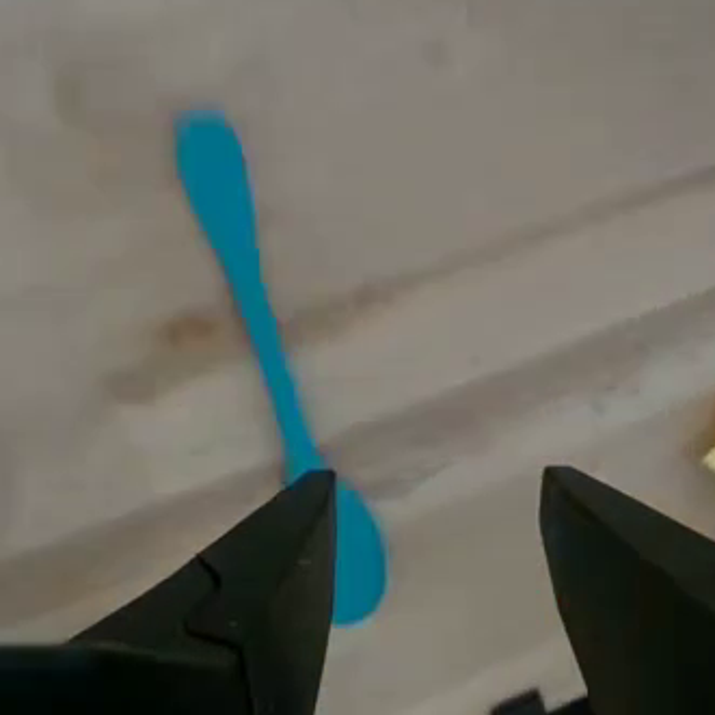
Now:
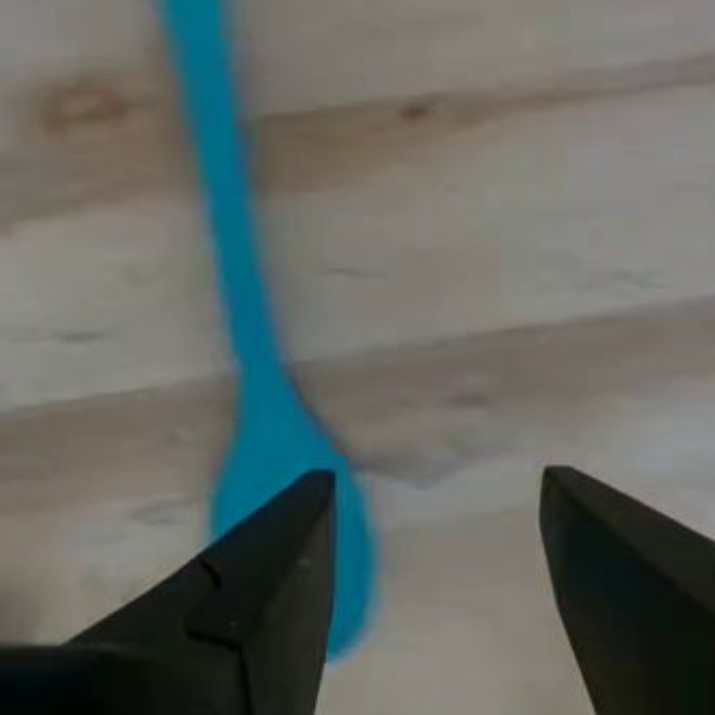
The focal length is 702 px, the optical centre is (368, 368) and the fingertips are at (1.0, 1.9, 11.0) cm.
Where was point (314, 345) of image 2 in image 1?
[330, 429]
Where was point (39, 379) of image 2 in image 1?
[174, 479]
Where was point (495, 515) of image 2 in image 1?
[447, 507]
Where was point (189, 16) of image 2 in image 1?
[240, 276]
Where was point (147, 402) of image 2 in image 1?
[235, 481]
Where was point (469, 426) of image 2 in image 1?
[423, 456]
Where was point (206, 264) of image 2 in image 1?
[263, 399]
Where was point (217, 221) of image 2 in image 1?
[267, 374]
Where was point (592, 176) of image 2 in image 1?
[466, 304]
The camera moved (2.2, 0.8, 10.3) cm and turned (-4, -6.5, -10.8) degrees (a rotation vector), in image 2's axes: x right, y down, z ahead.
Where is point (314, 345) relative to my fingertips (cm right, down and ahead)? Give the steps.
Match in image 1: (330, 429)
Lens distortion: small
Corrected for the turn = (330, 429) rotated by (4, 6.5, 10.8) degrees = (403, 379)
Disparity in x = 403 − 314 = 89 px
Pixels from centre = 403 − 368 = 35 px
Depth = (focal length × move right − pixels from centre × move ahead) ÷ disparity = (702 × 2.2 − 35 × 10.3) ÷ 89 = (1544.4 − 360.5) ÷ 89 = 1183.9 ÷ 89 = 13.3 cm
Right of the camera = (x − centre x) × depth ÷ focal length = (314 − 368) × 13.3 ÷ 702 = -1.0 cm
Down from the camera = (y − centre y) × depth ÷ focal length = (345 − 368) × 13.3 ÷ 702 = -0.4 cm
Offset = (right, down, depth) − fingertips = (-1.0, -0.4, 13.3) − (1.0, 1.9, 11.0) = (-2.0, -2.3, 2.3) cm
Between the fingers? no
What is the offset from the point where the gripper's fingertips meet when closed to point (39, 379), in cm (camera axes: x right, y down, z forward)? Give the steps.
Match in image 1: (174, 479)
Lens distortion: small
Corrected for the turn = (174, 479) rotated by (4, 6.5, 10.8) degrees = (246, 398)
Disparity in x = 246 − 39 = 207 px
Pixels from centre = 246 − 368 = -122 px
Depth = (focal length × move right − pixels from centre × move ahead) ÷ disparity = (702 × 2.2 − (-122) × 10.3) ÷ 207 = (1544.4 − (-1256.6)) ÷ 207 = 2801 ÷ 207 = 13.5 cm
Right of the camera = (x − centre x) × depth ÷ focal length = (39 − 368) × 13.5 ÷ 702 = -6.3 cm
Down from the camera = (y − centre y) × depth ÷ focal length = (379 − 368) × 13.5 ÷ 702 = 0.2 cm
Offset = (right, down, depth) − fingertips = (-6.3, 0.2, 13.5) − (1.0, 1.9, 11.0) = (-7.3, -1.7, 2.5) cm
Between the fingers? no
